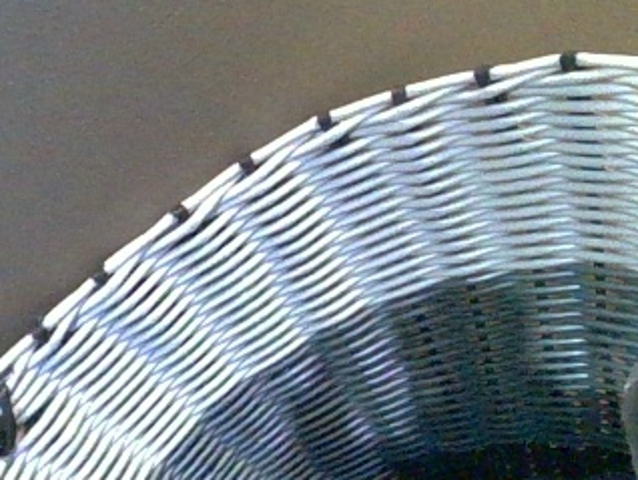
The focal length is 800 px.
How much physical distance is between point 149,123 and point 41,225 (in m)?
0.066

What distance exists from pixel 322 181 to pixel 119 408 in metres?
0.150

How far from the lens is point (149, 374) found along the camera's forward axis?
1.296ft

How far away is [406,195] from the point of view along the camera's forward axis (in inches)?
15.36

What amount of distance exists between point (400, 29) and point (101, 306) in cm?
18.3

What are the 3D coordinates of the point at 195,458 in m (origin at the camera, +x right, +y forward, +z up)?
(-0.069, 0.442, -0.121)

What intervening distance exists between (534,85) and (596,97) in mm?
25

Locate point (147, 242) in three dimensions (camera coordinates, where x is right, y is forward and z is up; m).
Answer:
(-0.077, 0.354, -0.001)

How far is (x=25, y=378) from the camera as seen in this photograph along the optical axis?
13.60 inches

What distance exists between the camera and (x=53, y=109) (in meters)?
0.311

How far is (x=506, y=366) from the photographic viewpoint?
1.510ft

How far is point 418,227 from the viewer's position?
40.3cm

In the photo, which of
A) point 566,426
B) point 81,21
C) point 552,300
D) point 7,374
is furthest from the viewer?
point 566,426

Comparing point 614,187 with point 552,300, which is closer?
point 614,187

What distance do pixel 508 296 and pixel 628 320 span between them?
5.6 centimetres

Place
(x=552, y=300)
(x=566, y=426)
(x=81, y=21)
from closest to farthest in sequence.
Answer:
1. (x=81, y=21)
2. (x=552, y=300)
3. (x=566, y=426)

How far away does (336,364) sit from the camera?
1.488 feet

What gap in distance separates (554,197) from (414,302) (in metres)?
0.095

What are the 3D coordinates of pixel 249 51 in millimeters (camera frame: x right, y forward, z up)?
(-30, 337, 80)

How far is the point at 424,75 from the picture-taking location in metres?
0.382

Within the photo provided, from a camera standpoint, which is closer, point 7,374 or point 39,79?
point 39,79

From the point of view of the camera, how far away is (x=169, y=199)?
36.4cm

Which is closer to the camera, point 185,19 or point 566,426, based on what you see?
point 185,19
